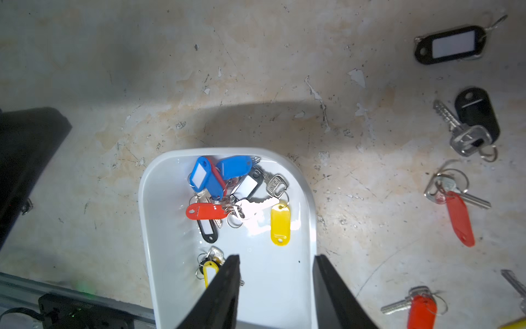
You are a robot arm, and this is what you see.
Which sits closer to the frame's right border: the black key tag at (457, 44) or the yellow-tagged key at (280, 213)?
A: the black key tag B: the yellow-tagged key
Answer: A
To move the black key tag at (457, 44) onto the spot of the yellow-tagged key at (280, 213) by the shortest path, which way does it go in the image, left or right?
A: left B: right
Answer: A
